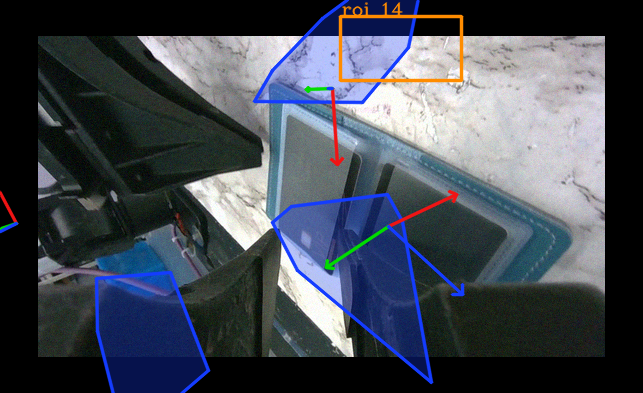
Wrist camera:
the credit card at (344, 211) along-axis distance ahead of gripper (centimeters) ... 1.0
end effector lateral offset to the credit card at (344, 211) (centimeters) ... 1.8 to the right
